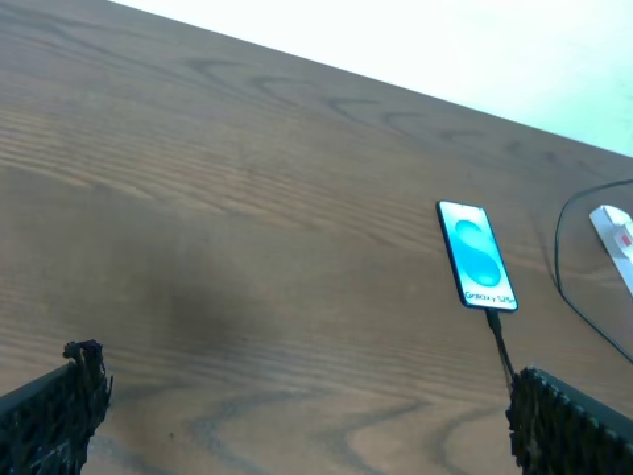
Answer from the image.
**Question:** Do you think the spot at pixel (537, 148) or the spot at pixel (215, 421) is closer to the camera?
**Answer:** the spot at pixel (215, 421)

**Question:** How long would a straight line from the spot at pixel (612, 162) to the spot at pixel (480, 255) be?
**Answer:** about 51 centimetres

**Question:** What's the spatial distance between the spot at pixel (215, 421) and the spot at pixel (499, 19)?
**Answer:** about 68 centimetres

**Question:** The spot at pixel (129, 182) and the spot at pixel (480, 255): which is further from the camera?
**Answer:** the spot at pixel (480, 255)

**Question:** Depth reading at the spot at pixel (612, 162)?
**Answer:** about 84 centimetres

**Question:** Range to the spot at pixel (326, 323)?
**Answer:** about 42 centimetres

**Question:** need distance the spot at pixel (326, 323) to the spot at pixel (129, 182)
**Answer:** about 25 centimetres

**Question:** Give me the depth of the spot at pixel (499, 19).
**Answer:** about 65 centimetres

